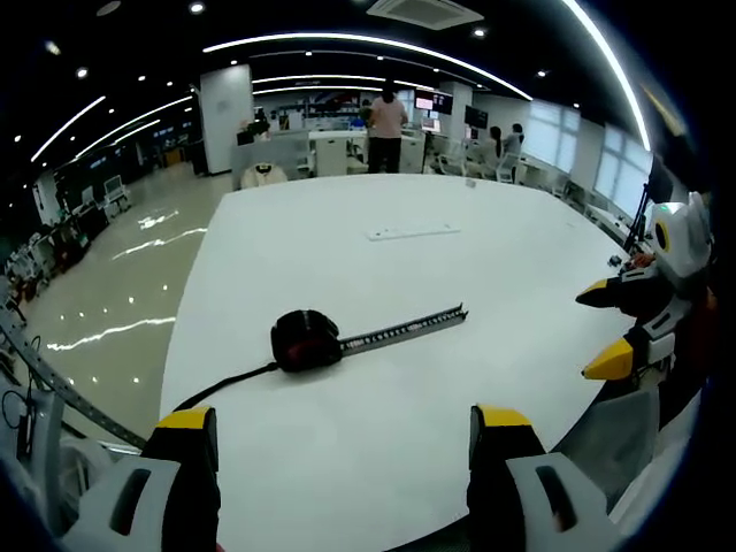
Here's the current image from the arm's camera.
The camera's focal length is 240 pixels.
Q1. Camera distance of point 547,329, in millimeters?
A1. 381 mm.

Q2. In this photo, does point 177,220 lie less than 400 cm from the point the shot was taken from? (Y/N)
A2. Y.

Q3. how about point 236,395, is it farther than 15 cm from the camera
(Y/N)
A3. Y.

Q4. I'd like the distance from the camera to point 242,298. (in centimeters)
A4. 42.6 cm.

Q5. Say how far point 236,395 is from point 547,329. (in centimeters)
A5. 57.2 cm.

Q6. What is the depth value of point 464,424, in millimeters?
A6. 263 mm.

